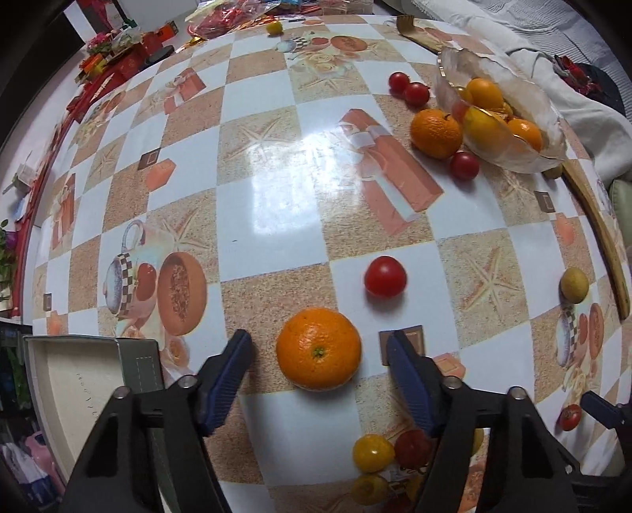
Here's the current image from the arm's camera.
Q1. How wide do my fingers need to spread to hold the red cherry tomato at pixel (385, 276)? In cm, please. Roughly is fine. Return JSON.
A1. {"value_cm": 2}

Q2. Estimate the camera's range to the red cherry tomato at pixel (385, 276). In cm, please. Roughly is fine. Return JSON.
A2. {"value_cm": 11}

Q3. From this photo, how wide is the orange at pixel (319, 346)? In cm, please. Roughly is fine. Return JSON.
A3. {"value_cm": 4}

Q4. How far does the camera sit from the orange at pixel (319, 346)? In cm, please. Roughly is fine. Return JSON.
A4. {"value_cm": 9}

